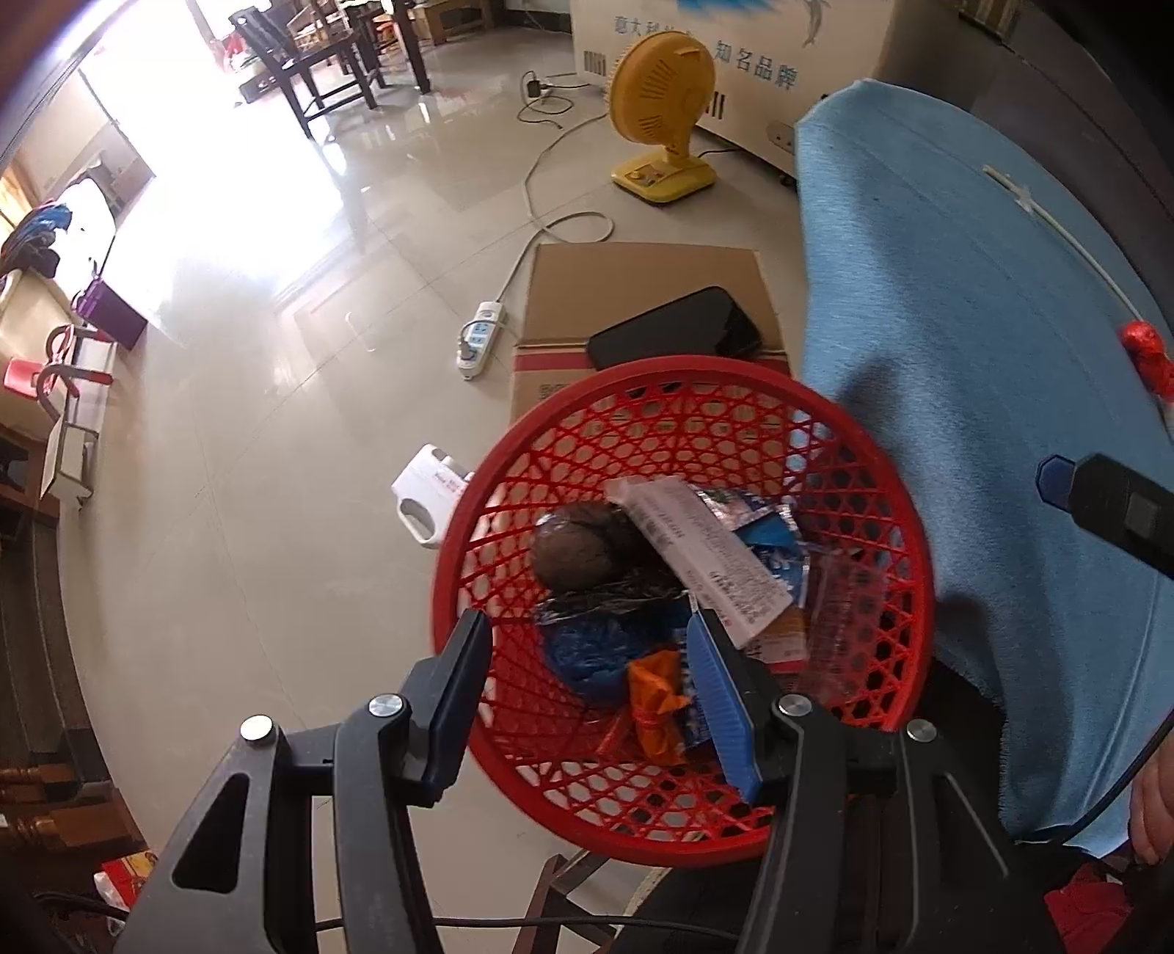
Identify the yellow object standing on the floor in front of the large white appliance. It is an electric fan.
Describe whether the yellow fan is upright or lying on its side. Upright
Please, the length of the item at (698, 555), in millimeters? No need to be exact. 102
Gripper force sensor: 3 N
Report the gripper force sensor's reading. The gripper force sensor reads 3 N.
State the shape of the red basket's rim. Round
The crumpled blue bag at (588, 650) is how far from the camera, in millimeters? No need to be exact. 232
